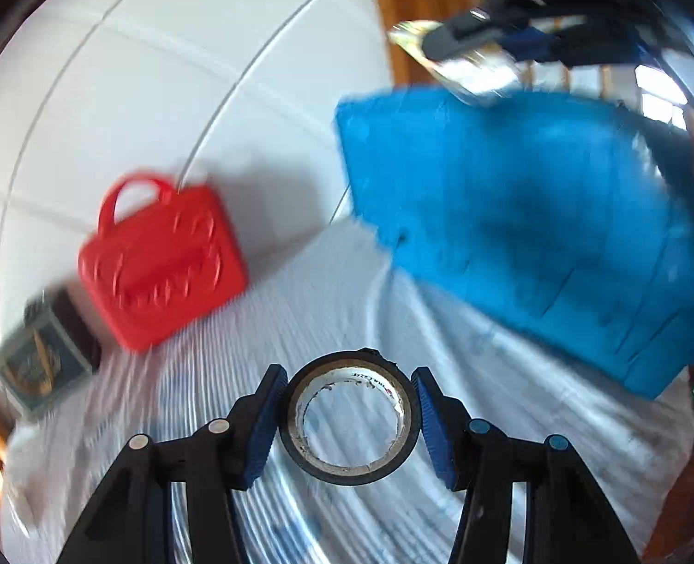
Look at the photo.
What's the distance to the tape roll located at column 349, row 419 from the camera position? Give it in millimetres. 278
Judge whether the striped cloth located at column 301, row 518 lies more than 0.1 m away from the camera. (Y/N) Y
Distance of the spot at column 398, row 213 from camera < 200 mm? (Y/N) N
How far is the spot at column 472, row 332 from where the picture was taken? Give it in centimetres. 34.9
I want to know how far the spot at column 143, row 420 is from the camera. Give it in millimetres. 293
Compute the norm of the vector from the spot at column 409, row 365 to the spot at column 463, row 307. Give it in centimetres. 13.2
